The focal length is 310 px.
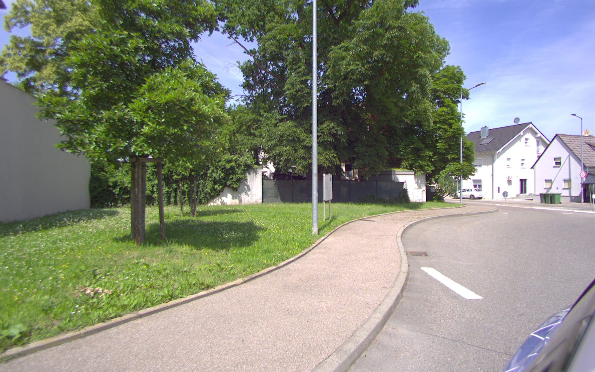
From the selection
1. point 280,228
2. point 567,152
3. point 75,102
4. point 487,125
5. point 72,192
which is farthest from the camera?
point 487,125

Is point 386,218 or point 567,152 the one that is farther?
point 567,152

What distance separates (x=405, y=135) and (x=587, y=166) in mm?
20516

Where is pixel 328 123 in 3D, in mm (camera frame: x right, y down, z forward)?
(1970, -3167, 17286)

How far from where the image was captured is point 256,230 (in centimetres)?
788

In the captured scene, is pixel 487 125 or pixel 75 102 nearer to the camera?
pixel 75 102

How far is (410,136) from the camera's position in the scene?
25221mm

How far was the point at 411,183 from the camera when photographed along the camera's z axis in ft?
77.8

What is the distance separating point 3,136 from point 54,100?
6.75m

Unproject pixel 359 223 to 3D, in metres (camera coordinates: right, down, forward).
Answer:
(2.39, 1.45, 11.24)

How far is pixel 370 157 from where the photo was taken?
19.0 m

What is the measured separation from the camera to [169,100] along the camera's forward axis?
4.55 meters

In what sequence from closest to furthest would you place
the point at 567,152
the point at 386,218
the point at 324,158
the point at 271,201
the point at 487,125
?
the point at 386,218
the point at 324,158
the point at 271,201
the point at 567,152
the point at 487,125

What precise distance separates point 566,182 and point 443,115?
20780 millimetres

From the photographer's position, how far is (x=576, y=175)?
31853 millimetres

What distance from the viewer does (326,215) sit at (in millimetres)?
12104

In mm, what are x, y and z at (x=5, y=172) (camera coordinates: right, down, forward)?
(-8940, -296, 9555)

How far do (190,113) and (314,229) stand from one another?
15.2ft

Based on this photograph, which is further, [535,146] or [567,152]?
[535,146]

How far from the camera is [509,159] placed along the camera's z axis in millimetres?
40214

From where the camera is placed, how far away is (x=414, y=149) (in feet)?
78.6

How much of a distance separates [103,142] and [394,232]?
310 inches

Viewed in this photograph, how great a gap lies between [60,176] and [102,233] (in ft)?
27.3
